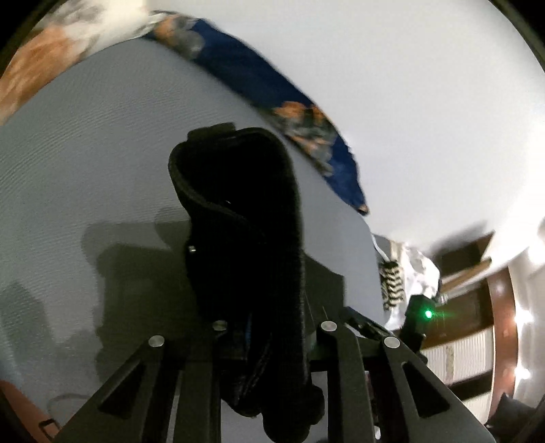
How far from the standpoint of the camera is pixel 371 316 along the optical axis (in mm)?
645

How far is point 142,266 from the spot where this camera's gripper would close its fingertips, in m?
0.141

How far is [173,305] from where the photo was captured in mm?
191

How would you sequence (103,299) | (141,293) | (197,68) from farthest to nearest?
(197,68)
(141,293)
(103,299)

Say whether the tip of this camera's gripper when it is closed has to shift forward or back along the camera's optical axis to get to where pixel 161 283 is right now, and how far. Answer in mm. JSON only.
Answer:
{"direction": "forward", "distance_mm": 59}

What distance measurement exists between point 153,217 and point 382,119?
692mm

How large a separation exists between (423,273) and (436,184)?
80.5 cm

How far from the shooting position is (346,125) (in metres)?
0.596

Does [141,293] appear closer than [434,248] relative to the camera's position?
Yes

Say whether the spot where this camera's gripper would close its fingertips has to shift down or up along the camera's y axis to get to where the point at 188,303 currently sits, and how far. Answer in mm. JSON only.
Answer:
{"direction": "down", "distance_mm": 44}

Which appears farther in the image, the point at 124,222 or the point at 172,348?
the point at 124,222

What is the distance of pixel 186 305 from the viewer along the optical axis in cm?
20.3

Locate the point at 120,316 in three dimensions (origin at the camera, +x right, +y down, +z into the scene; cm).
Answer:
(-14.1, 7.9, 14.5)

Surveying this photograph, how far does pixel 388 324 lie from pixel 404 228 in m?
0.597

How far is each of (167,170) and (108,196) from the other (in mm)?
88

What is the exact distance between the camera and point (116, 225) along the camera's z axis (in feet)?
0.563

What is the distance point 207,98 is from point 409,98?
1.932ft

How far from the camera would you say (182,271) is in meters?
0.215

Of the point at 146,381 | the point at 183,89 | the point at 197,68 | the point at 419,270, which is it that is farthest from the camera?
the point at 419,270

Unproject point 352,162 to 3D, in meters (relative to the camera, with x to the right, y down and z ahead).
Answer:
(0.271, -0.233, 0.658)

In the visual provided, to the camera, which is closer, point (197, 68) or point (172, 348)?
point (172, 348)

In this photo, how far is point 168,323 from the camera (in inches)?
7.07

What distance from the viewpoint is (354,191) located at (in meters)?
0.745

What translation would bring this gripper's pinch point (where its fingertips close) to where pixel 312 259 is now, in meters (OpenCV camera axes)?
(0.084, 0.026, 0.310)

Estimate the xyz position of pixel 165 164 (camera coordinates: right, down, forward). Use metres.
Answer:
(-0.141, -0.087, 0.240)

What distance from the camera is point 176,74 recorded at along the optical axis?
0.965 ft

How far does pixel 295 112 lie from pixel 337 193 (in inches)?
13.42
